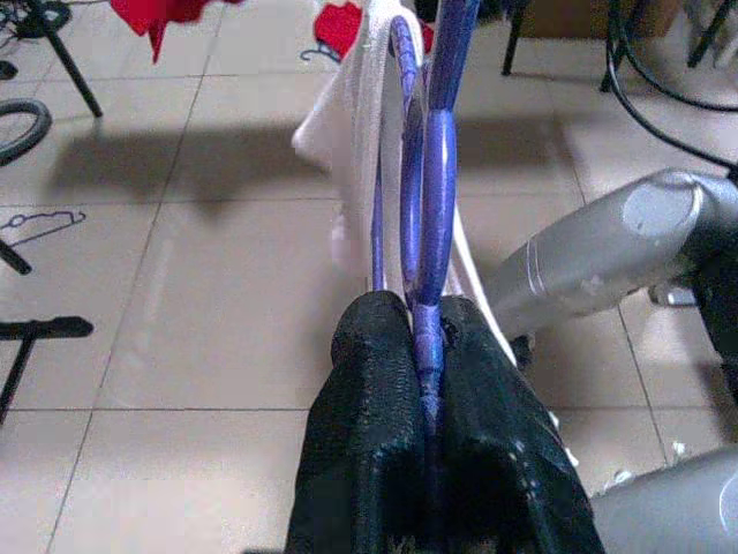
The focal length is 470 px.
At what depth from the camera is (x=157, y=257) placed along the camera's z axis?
1.103m

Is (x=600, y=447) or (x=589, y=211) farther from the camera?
(x=600, y=447)

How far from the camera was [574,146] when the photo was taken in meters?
1.248

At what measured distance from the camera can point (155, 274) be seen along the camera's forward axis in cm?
108.1

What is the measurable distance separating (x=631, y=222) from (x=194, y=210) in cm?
104.0

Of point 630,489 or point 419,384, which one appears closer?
point 419,384

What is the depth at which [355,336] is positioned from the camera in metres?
0.073

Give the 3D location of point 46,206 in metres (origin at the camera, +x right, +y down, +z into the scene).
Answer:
(-0.838, -0.187, 1.194)

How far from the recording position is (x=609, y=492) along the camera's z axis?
1.168ft

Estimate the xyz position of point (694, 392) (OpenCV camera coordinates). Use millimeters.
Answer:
(642, 227, 921)

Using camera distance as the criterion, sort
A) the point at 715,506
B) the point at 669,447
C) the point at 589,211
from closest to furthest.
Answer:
the point at 715,506, the point at 589,211, the point at 669,447

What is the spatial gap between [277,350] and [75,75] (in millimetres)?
978

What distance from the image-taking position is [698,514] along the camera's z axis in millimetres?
293

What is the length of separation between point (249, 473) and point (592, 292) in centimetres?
70.7

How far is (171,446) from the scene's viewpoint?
892mm

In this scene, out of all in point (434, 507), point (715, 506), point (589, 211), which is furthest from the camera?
point (589, 211)

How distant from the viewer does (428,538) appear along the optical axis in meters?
0.062

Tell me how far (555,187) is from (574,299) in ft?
2.718

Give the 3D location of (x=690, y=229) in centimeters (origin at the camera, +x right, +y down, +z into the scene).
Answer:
(24.0, -3.7, 34.8)

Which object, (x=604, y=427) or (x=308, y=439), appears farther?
(x=604, y=427)

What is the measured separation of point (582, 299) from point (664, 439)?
2.100 feet

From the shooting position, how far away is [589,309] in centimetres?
45.1

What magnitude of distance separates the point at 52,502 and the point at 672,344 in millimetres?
1245
